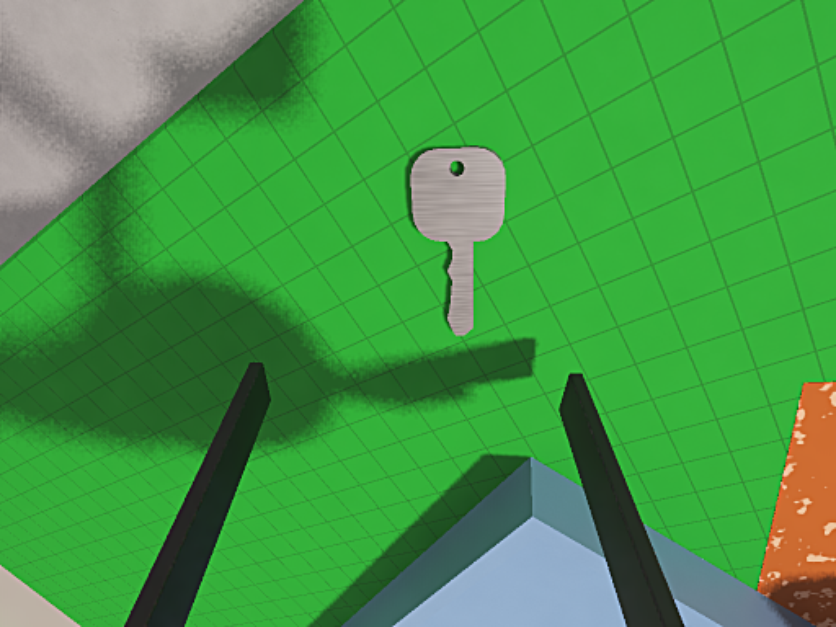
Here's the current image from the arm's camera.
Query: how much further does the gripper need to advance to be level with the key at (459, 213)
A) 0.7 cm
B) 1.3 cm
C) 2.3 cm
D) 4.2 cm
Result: C
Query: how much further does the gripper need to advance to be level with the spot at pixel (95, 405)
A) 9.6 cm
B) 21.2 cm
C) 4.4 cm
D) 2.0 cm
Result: C
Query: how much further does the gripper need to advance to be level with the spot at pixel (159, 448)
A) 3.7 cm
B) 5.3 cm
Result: A
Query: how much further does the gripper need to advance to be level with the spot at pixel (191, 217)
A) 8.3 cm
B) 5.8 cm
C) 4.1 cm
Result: C
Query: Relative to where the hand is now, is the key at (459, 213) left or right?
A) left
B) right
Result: B
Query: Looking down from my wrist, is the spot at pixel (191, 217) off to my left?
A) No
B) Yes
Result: B
